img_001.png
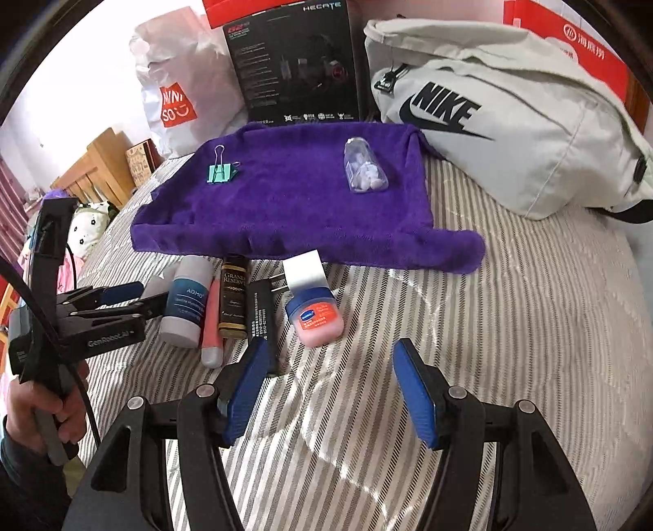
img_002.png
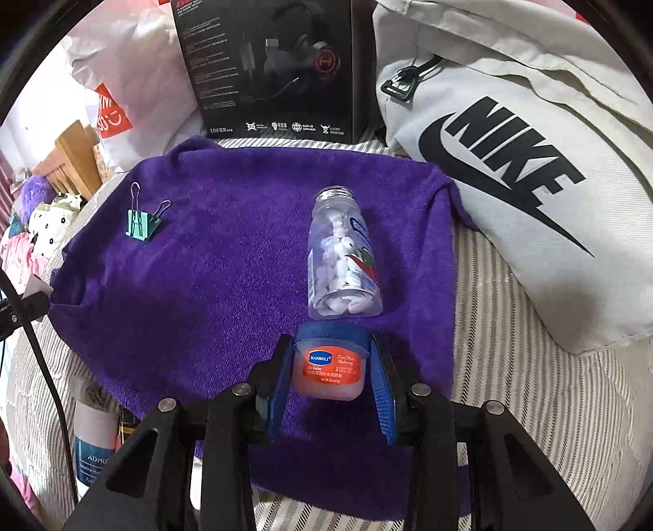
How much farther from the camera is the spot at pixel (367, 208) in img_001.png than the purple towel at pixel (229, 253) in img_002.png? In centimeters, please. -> 6.7 cm
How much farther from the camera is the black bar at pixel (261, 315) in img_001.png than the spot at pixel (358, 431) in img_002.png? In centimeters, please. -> 7.4 cm
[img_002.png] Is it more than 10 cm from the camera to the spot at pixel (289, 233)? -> yep
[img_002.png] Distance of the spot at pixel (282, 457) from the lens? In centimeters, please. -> about 9.9 cm
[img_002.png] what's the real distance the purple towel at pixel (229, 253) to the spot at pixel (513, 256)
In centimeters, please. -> about 19.9 cm
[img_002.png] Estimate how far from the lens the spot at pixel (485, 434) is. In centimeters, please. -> about 5.5 cm
